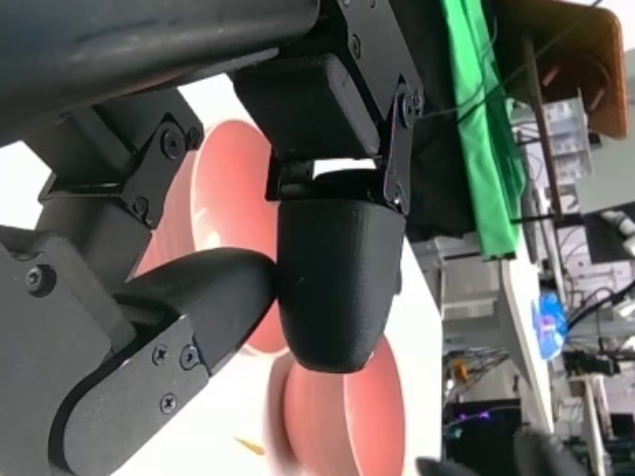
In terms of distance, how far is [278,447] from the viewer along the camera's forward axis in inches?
16.78

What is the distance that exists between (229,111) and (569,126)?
2.591ft

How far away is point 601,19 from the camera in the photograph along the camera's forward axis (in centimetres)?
107.5

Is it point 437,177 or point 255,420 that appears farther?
point 437,177

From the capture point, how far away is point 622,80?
110.3 centimetres

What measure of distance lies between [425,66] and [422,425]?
54.0 centimetres

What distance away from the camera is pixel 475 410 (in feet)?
9.59

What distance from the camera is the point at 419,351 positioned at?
802mm

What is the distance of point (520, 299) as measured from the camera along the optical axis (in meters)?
1.44

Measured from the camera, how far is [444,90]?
3.315ft

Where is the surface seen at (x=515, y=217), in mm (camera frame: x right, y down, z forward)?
(362, -39, 1193)

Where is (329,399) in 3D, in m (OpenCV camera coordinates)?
(0.007, 0.096, 0.397)

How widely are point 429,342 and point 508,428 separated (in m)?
2.05

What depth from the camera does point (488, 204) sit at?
3.708 ft

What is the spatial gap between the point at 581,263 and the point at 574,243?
0.13 m

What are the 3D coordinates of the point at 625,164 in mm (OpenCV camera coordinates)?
(716, -171, 1496)

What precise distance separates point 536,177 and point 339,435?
1.13m

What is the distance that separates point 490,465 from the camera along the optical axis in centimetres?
265.7

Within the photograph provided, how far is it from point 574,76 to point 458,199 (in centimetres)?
31.3
